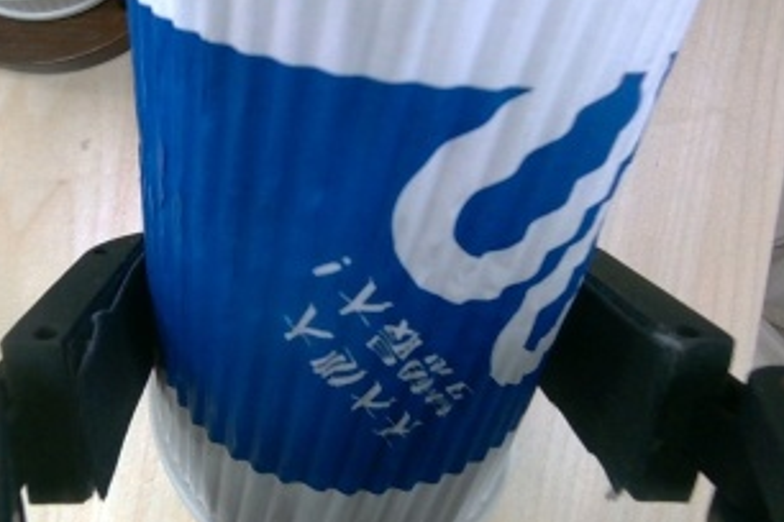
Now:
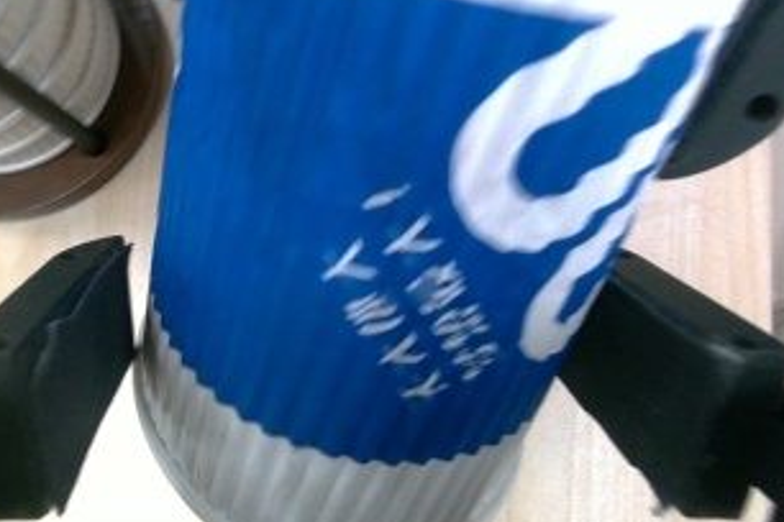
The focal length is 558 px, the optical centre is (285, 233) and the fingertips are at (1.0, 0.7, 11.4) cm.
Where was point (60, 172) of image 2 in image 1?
[96, 24]
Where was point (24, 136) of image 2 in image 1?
out of view
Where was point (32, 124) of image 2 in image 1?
out of view
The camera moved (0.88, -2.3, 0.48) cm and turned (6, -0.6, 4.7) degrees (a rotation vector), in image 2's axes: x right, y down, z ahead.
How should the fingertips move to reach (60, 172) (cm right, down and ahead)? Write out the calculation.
Same point in image 1: (96, 24)
Lens distortion: small
Without the rotation = (96, 24) rotated by (-6, 0.6, -4.7) degrees = (95, 104)
Shift in y = 104 - 172 = -68 px
Pixels from centre = 104 - 233 = -129 px
Depth = (focal length × move down - pixels from centre × move ahead) / shift = (558 × (-2.3) - (-129) × 0.48) / (-68) = (-1283.4 - (-61.92)) / (-68) = -1221.48 / (-68) = 18.0 cm
Right of the camera = (x - centre x) × depth / focal length = (60 - 285) × 18.0 / 558 = -7.3 cm
Down from the camera = (y - centre y) × depth / focal length = (172 - 233) × 18.0 / 558 = -2.0 cm
Offset = (right, down, depth) - fingertips = (-7.3, -2.0, 18.0) - (1.0, 0.7, 11.4) = (-8.3, -2.7, 6.6) cm
Between the fingers? no
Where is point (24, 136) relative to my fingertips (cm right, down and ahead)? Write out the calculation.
Same point in image 1: out of view, so can't triangulate
Estimated depth ≈ 15.8 cm
Right of the camera = (x - centre x) × depth / focal length = (24 - 285) × 15.8 / 558 = -7.4 cm
Down from the camera = (y - centre y) × depth / focal length = (136 - 233) × 15.8 / 558 = -2.7 cm
Offset = (right, down, depth) - fingertips = (-7.4, -2.7, 15.8) - (1.0, 0.7, 11.4) = (-8.4, -3.4, 4.4) cm
Between the fingers? no
